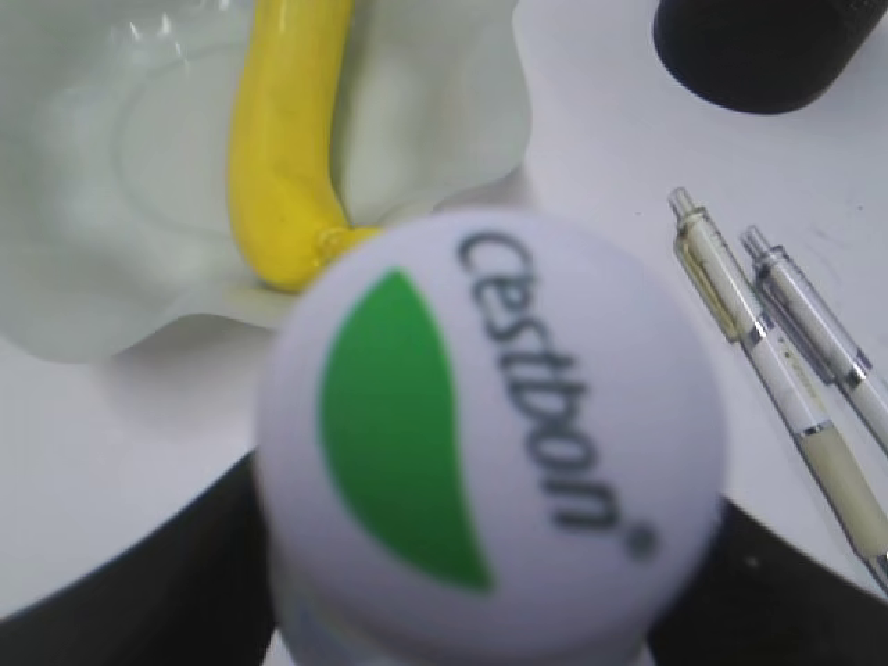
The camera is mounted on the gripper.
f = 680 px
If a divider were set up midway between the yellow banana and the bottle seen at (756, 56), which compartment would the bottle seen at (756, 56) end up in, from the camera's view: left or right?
right
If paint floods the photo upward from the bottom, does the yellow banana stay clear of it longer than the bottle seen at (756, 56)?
no
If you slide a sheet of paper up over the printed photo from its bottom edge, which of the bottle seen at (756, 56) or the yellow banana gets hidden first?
the yellow banana
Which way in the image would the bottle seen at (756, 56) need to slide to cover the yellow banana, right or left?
left
